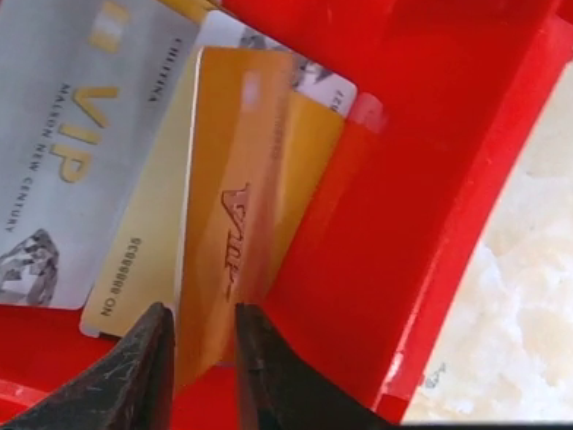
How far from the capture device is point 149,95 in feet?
0.54

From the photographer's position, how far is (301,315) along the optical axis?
0.580 feet

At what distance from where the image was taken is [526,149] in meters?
0.22

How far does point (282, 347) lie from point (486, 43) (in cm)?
8.2

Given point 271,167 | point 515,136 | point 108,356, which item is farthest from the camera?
point 271,167

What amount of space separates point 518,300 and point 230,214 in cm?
11.7

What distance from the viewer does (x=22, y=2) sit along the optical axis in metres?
0.13

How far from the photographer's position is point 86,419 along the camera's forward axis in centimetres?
7.8

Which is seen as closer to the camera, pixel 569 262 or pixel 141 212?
pixel 141 212

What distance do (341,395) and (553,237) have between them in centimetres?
16.5

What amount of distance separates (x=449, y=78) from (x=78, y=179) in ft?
0.31

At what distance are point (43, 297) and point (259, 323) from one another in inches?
2.76

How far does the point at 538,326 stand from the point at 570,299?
15mm

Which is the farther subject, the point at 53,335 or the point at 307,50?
the point at 307,50

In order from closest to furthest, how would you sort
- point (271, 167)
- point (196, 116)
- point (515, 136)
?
point (515, 136) < point (196, 116) < point (271, 167)

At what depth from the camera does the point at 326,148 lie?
0.638 feet

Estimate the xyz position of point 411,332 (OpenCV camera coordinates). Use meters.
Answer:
(0.025, 0.024, 0.134)

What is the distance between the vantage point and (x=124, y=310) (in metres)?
0.18

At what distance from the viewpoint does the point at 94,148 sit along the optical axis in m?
0.16

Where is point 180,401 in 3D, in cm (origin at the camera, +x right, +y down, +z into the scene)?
(-2.9, 5.1, 17.1)

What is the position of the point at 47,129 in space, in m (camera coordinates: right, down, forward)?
(-0.057, -0.020, 0.145)

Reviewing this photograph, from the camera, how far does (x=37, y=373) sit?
0.15 m
